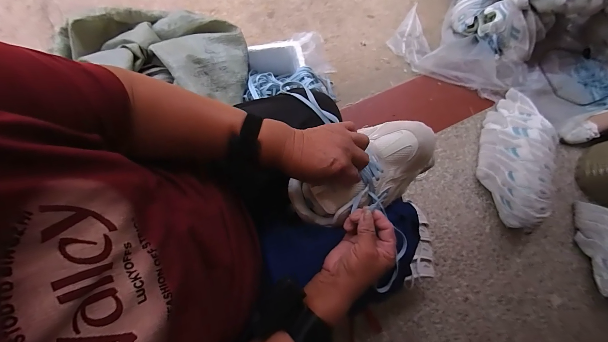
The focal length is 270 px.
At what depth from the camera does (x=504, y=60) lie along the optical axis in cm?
96.7

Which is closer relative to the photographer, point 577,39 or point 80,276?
point 80,276

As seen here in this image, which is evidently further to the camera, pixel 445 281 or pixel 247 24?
pixel 247 24

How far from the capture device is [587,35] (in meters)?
1.032

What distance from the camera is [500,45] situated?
95.4 cm

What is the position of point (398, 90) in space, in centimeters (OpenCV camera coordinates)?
(33.7, -28.7, 95.5)

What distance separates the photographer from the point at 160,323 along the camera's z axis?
0.198 metres

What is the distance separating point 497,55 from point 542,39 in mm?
219

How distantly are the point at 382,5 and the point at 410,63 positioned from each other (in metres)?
0.316

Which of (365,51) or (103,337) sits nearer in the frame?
(103,337)

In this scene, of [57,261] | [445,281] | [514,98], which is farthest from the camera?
[514,98]

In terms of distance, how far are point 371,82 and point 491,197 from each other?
0.566 m

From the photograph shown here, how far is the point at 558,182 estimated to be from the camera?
35.88 inches

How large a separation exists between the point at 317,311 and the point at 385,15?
116.5cm

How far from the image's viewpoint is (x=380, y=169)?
1.348 feet

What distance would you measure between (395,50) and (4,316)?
3.801ft

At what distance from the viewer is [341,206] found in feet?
1.273

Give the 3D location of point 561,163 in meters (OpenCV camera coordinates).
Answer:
(0.895, -0.025, 0.932)

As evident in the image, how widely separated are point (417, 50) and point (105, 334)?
1144 mm

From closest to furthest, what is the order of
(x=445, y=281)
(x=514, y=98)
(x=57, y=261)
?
(x=57, y=261), (x=445, y=281), (x=514, y=98)

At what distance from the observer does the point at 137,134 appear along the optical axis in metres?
0.300

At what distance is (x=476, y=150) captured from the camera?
928mm

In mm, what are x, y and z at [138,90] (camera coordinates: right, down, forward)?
(-178, -87, 290)
